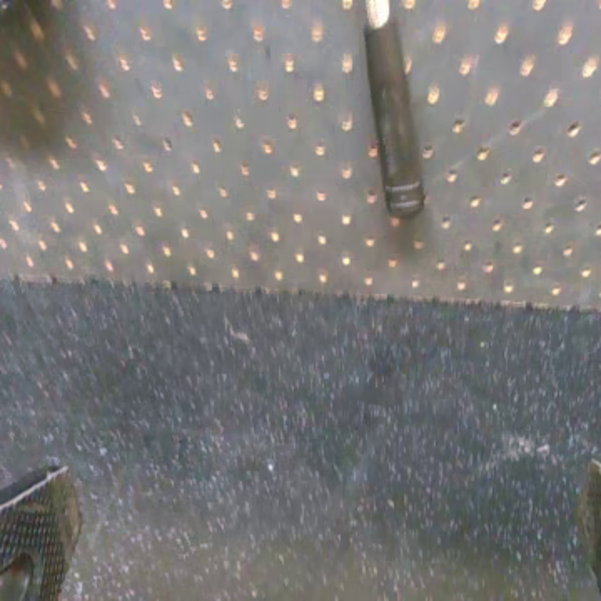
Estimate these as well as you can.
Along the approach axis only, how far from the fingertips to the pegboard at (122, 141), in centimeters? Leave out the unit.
21.1
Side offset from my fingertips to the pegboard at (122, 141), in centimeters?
left by 11.0
